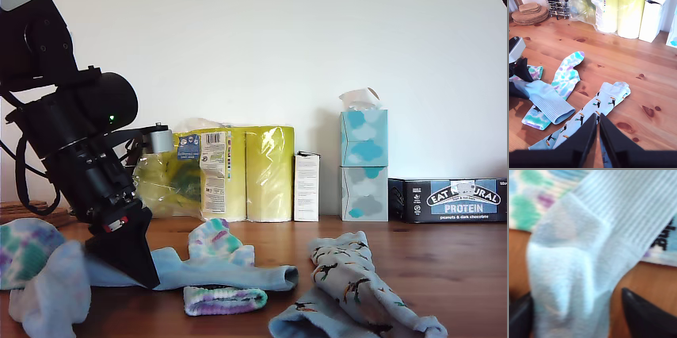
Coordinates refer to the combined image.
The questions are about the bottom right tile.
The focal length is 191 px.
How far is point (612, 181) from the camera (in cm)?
13.7
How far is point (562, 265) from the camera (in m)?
0.111
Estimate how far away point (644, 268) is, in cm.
13.7
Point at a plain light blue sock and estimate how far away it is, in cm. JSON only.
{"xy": [578, 275], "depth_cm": 11.1}
